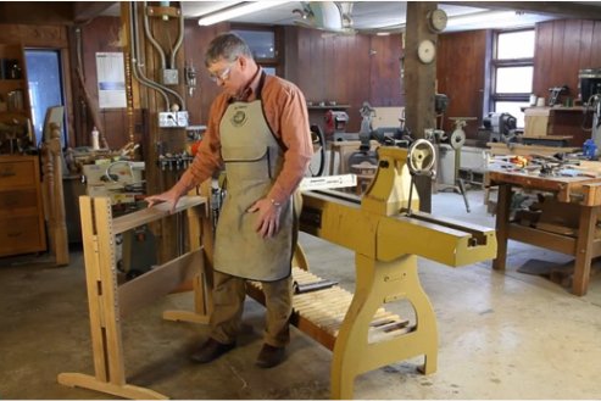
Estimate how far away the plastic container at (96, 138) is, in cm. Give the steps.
Opposite edges: (94, 127), (96, 149)
True span ≈ 21.6 cm
Apparent span = √((96 − 94)² + (149 − 127)²) = 22 px
Focal length ≈ 560 px
Distance = focal length × true span ÷ apparent span = 560 × 21.6 ÷ 22 = 549.8 cm
